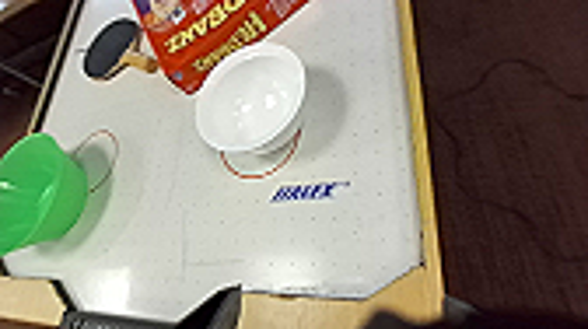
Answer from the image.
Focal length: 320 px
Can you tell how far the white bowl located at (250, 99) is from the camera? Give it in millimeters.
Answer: 427 millimeters
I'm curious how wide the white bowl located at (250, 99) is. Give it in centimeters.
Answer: 14 centimeters
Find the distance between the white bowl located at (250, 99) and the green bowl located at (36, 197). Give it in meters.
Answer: 0.48 meters
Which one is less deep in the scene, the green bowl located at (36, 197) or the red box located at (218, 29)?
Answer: the red box
